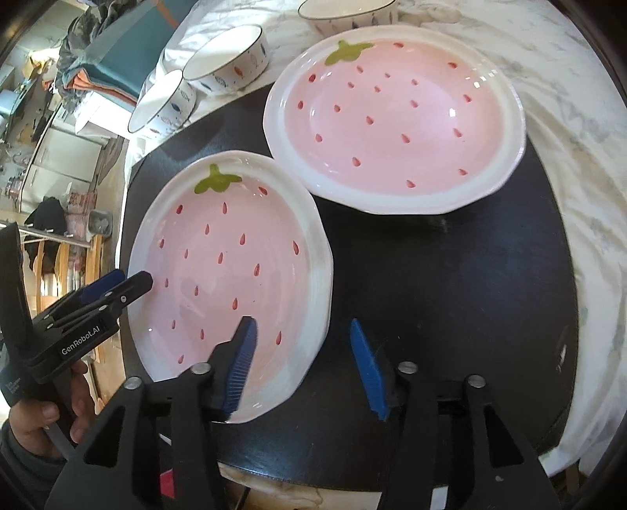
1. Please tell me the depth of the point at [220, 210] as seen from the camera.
It's 7.2 inches away.
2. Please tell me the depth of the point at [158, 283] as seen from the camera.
It's 7.6 inches away.
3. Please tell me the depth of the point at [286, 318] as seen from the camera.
It's 5.7 inches away.
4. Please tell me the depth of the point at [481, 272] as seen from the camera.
It's 4.8 inches away.
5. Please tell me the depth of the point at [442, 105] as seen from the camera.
It's 5.4 inches away.
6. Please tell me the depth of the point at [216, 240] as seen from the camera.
It's 7.2 inches away.
